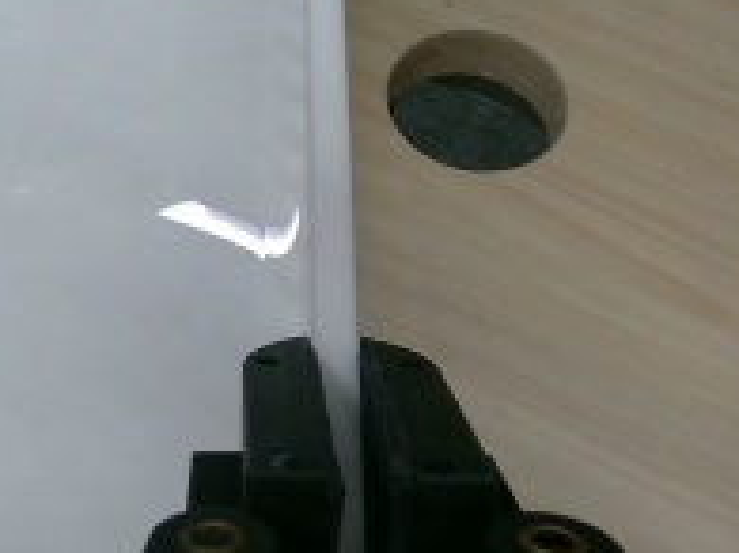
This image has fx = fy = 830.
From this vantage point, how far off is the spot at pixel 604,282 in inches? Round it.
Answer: Around 8 in.
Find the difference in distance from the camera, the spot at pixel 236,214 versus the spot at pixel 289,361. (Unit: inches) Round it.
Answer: Approximately 5 in.
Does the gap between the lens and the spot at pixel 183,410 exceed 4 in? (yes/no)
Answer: yes
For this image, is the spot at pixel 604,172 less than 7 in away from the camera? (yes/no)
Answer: no
